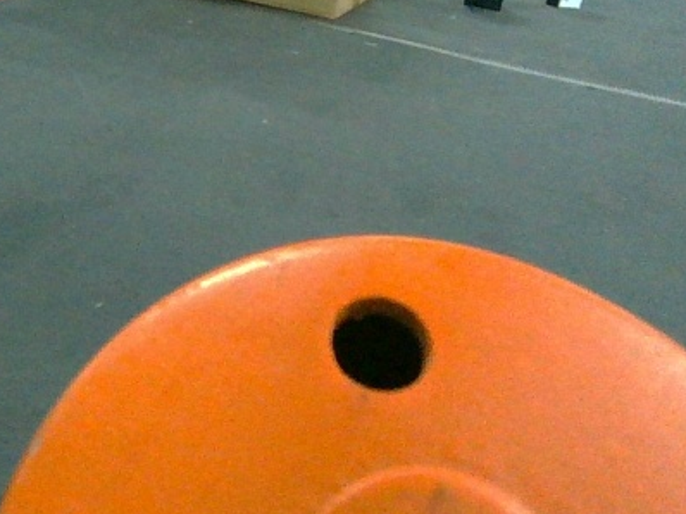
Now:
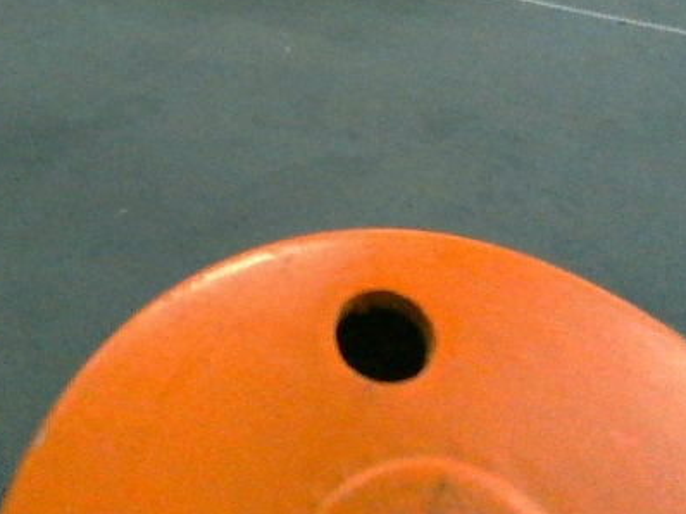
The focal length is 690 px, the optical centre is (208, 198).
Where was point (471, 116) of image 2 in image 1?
[448, 191]
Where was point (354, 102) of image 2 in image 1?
[331, 178]
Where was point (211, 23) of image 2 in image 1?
[188, 93]
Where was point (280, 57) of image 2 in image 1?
[257, 130]
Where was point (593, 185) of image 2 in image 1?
[571, 265]
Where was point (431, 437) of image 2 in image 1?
on the gripper
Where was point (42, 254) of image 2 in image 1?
[14, 355]
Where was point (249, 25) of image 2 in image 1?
[225, 94]
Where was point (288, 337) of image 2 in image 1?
moved
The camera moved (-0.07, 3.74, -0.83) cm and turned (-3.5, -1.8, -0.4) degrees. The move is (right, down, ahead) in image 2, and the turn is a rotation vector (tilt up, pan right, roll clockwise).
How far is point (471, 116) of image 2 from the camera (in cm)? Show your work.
Same point in image 1: (448, 191)
Lens distortion: small
With the camera's turn undone = (448, 191) rotated by (3.5, 1.8, 0.4) degrees = (473, 150)
Shift in y = 150 - 116 = 34 px
Pixels from centre = 150 - 198 = -48 px
Depth = (focal length * move down - pixels from centre * move ahead) / shift = (690 * 3.74 - (-48) * (-0.83)) / 34 = (2580.6 - 39.84) / 34 = 2540.76 / 34 = 74.7 cm
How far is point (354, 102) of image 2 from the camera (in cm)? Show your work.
Same point in image 1: (331, 178)
Lens distortion: small
With the camera's turn undone = (331, 178) rotated by (3.5, 1.8, 0.4) degrees = (354, 136)
Shift in y = 136 - 102 = 34 px
Pixels from centre = 136 - 198 = -62 px
Depth = (focal length * move down - pixels from centre * move ahead) / shift = (690 * 3.74 - (-62) * (-0.83)) / 34 = (2580.6 - 51.46) / 34 = 2529.14 / 34 = 74.4 cm
